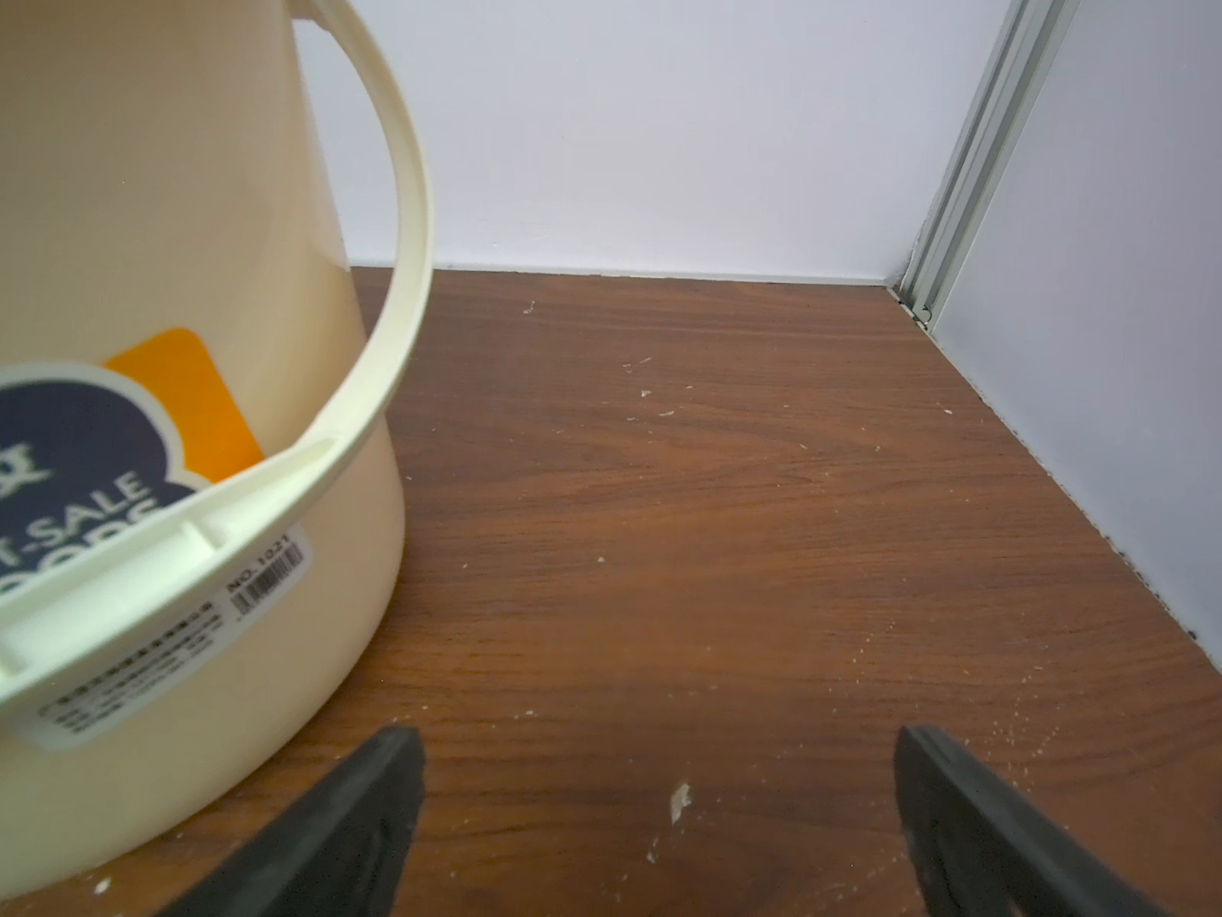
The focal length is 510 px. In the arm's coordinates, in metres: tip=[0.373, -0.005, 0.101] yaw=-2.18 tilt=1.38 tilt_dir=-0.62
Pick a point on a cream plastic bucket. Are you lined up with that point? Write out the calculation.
Cream plastic bucket: pixel (118, 316)
Where the gripper would land if it went straight down: (620, 899)
Error right in the picture ≈ -0.092 m
Error up in the picture ≈ 0.037 m
Picture right, in the arm's axes = (cos(yaw), sin(yaw)) = (cos(-2.18), sin(-2.18)) = (-0.572, -0.820)
Picture up, in the arm's axes = (-sin(yaw), cos(yaw)) = (0.820, -0.572)
Move = error right × picture right + error up × picture up = -0.092 × (-0.572, -0.820) + 0.037 × (0.820, -0.572) = (0.083, 0.054) m
Target = tip + move = (0.373, -0.005) + (0.083, 0.054) = (0.456, 0.049) m
Distance to move = √(0.083² + 0.054²) = 0.099 m
Lined up (within 0.02 m)? 0.099 ≥ 0.02, so no
